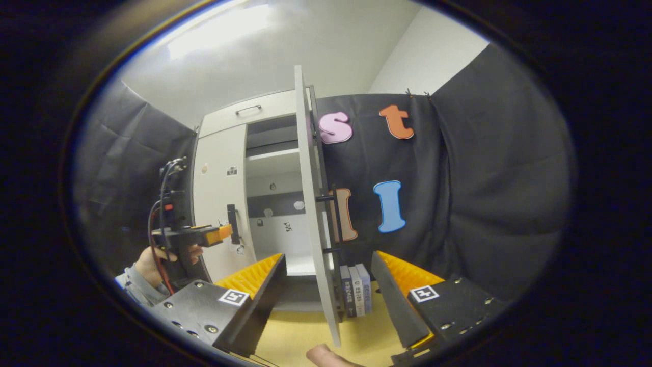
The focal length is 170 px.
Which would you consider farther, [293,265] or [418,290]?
[293,265]

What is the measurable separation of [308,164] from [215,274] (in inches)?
21.71

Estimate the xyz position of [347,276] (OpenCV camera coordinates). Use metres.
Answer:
(0.073, 0.369, 0.512)

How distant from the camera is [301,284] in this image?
0.774m

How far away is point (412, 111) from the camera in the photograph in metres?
0.842

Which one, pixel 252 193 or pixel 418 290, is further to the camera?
pixel 252 193

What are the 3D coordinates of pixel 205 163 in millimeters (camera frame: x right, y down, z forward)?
(-435, -98, 459)

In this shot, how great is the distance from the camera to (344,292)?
0.479 m

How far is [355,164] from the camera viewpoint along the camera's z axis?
2.777 ft

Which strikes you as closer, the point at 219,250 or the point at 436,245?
the point at 219,250

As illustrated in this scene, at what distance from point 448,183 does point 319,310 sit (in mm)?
980

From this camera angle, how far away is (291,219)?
0.753 meters

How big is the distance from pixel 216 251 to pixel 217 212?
5.96 inches

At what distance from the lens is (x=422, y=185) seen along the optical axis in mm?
779

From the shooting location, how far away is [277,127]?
616mm

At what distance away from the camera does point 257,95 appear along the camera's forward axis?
558 millimetres

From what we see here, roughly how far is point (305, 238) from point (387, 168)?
22.76 inches

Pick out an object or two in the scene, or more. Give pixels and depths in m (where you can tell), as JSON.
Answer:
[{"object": "cabinet", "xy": [239, 168], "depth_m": 0.472}, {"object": "yellow floor", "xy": [295, 341]}]
